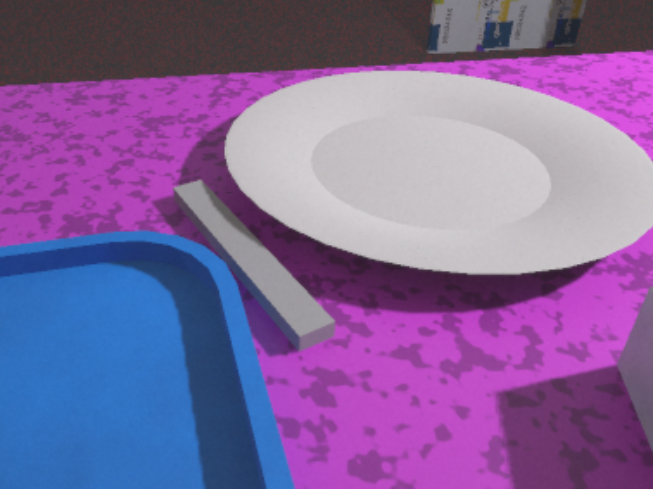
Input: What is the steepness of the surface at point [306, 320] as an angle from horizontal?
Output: 0 deg
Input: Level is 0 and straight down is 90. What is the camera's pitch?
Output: 36 deg
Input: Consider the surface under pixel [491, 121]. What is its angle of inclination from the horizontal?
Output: 17 deg
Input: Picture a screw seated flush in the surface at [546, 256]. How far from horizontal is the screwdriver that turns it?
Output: 77 deg
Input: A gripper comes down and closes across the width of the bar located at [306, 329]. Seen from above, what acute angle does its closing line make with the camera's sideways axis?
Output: 36 deg
